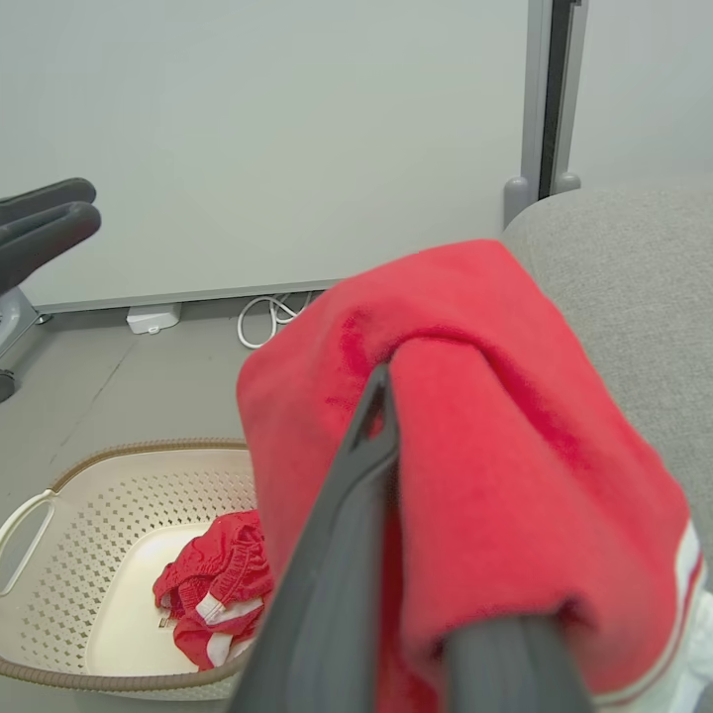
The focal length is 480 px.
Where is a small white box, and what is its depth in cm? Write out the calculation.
Position in the image: (152, 318)
Endpoints: (128, 322), (178, 317)
Apparent span = √((178 - 128)² + (322 - 317)²) = 50 px
Actual span ≈ 9.8 cm
Distance = focal length × actual span / apparent span = 480 × 9.8 / 50 = 94.1 cm
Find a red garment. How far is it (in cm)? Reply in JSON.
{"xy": [214, 585], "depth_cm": 47.1}
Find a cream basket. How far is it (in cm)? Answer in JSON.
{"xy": [68, 630], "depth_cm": 50.6}
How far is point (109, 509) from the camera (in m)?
0.564
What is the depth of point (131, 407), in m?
0.814
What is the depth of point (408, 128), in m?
0.717
